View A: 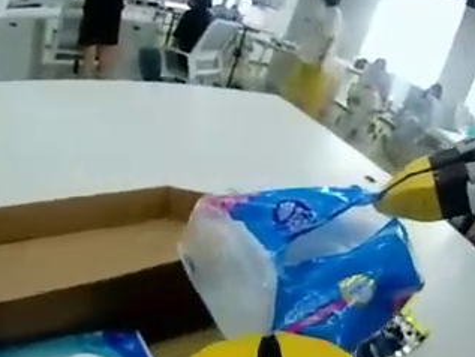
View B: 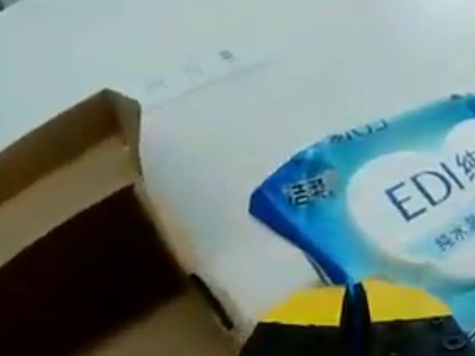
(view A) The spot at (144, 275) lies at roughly 0.225 metres from the camera.
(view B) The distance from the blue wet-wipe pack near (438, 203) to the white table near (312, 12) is 0.361 metres.
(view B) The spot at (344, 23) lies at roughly 0.391 metres from the camera.
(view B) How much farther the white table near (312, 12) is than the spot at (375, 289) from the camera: 0.314 metres.
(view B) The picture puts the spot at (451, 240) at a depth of 0.122 metres.
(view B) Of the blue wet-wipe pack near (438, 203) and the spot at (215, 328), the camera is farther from the spot at (215, 328).
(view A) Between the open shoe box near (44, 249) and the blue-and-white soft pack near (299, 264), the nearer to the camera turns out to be the blue-and-white soft pack.
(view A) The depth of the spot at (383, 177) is 0.746 metres.
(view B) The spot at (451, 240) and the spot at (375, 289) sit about 0.048 metres from each other.
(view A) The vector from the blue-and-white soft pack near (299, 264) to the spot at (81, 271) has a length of 0.174 metres.
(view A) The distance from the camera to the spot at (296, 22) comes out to 5.534 metres.
